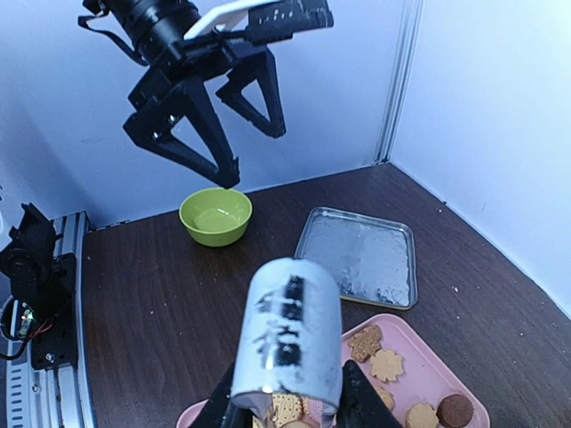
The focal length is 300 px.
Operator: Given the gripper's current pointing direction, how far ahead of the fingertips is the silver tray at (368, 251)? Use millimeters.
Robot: 347
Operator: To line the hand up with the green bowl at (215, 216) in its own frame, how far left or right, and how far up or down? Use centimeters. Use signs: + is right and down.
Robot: [-12.7, 11.8]
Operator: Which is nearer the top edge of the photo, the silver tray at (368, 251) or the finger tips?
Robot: the silver tray at (368, 251)
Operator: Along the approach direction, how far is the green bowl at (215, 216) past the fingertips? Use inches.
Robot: 15.3
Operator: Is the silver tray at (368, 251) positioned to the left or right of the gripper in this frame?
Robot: right
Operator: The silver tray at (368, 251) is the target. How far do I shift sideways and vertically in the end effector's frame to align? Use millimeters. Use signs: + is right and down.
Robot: [123, 162]
